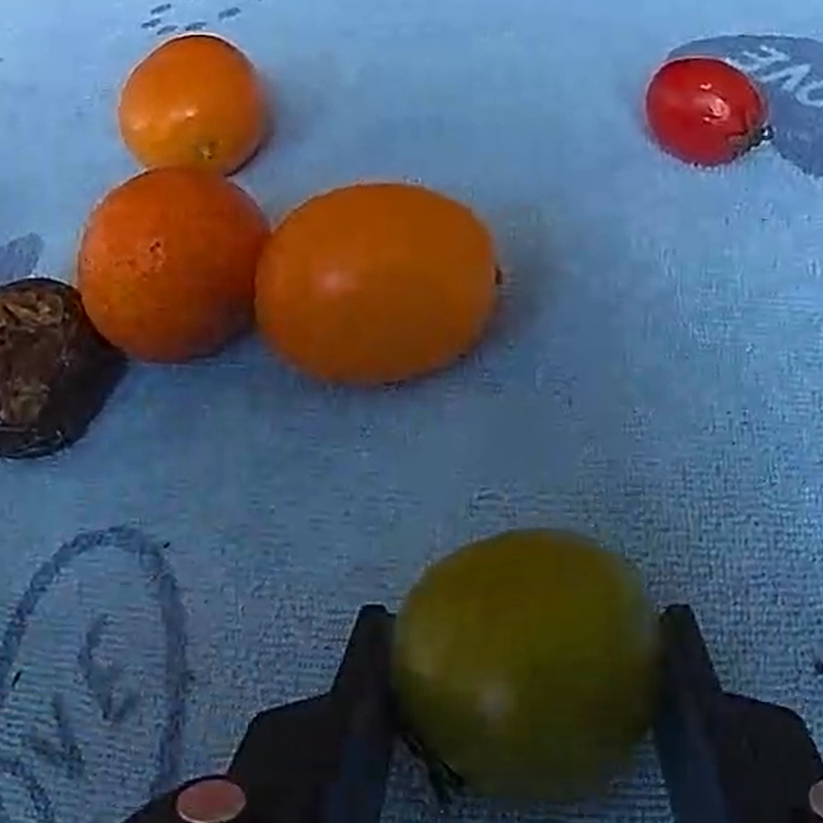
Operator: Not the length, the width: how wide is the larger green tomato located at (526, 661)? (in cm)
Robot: 3.1
